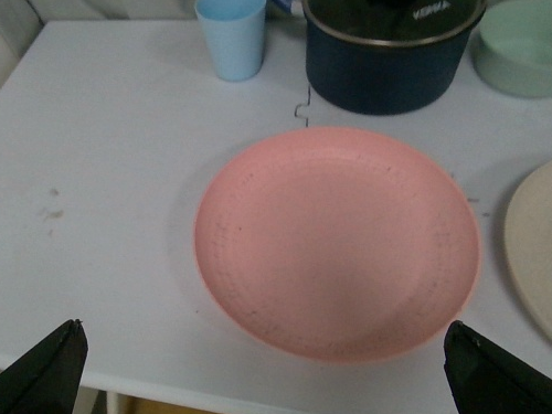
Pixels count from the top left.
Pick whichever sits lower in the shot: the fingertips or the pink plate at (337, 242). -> the fingertips
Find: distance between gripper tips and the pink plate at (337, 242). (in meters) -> 0.300
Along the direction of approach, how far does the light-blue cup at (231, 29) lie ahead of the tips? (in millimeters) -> 427
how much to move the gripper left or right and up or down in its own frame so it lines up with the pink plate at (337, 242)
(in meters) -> 0.098 right and 0.132 down
